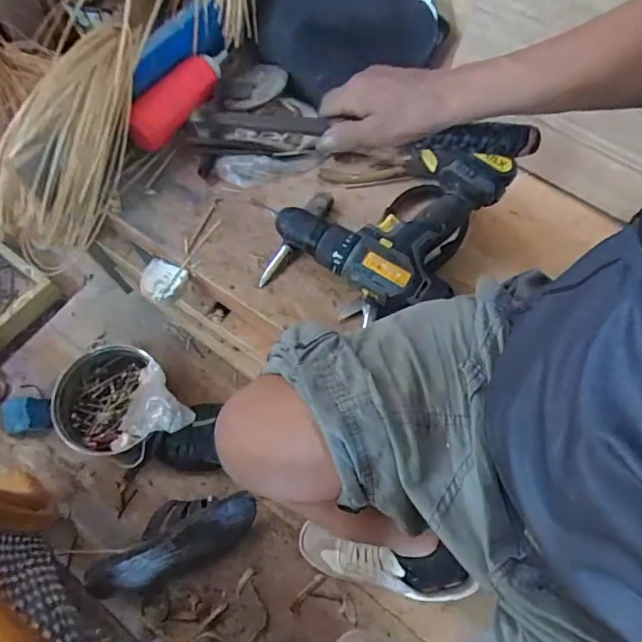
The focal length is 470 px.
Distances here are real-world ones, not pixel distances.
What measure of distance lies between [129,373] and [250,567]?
1.205 ft

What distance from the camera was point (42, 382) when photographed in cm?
80.9

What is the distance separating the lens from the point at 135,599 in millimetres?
683

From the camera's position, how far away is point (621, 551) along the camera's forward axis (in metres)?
0.241

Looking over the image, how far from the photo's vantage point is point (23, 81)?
1.000m

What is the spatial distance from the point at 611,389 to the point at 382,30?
1.770 feet

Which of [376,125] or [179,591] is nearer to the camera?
[376,125]

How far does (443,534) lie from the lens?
1.209ft

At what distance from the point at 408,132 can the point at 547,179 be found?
1.040 feet

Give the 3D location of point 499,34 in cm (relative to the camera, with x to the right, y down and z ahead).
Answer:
(21.1, -33.8, 55.4)

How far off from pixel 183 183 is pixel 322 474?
400 millimetres

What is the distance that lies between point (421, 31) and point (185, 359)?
611 millimetres

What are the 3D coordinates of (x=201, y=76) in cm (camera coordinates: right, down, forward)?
(-15.6, -31.8, 61.8)

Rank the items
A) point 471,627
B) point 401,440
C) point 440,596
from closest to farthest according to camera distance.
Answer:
point 401,440 → point 440,596 → point 471,627

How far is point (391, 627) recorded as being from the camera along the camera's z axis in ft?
2.249

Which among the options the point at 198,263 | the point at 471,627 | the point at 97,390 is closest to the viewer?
the point at 198,263

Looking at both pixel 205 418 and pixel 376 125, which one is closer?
pixel 376 125

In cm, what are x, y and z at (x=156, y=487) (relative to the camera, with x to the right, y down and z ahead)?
(-26.0, 26.2, 75.4)

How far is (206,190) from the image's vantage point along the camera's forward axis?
23.75 inches

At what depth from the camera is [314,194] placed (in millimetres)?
609

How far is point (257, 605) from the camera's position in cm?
69.6

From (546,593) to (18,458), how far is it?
2.573 feet

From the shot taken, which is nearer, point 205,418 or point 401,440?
point 401,440
